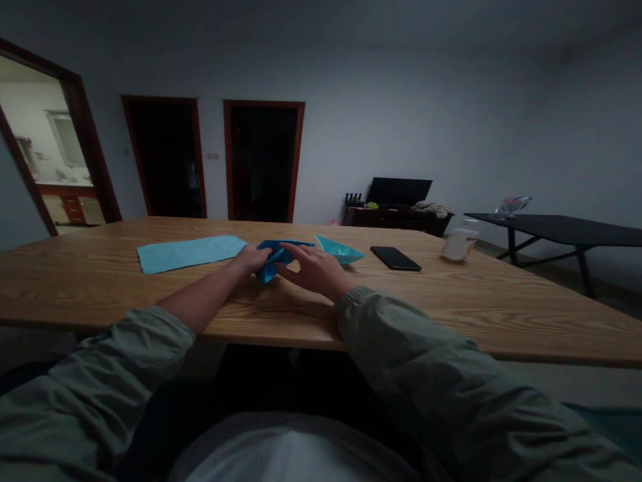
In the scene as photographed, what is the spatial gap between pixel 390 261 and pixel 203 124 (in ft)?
8.635

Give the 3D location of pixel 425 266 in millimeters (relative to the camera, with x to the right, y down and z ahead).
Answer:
(266, 89, 611)

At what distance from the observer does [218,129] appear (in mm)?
2061

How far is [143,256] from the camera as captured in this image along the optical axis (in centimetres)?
45.5

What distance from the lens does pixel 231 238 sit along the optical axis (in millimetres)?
651

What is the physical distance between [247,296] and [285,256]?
0.419ft

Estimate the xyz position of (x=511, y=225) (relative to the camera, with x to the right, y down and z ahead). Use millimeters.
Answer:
(1379, -159, 1844)

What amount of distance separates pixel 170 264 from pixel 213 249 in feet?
0.435

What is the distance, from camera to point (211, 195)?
243.0 centimetres

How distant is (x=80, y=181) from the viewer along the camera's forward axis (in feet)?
6.740

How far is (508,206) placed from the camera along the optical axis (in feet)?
5.765

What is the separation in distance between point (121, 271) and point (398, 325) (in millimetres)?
538

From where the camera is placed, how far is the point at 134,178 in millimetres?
2087

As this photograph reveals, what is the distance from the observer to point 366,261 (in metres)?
0.593

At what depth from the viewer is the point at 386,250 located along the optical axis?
69.3 cm

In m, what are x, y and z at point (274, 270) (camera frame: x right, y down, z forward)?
(-0.087, 0.073, 0.379)

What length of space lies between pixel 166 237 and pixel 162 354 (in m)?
0.549
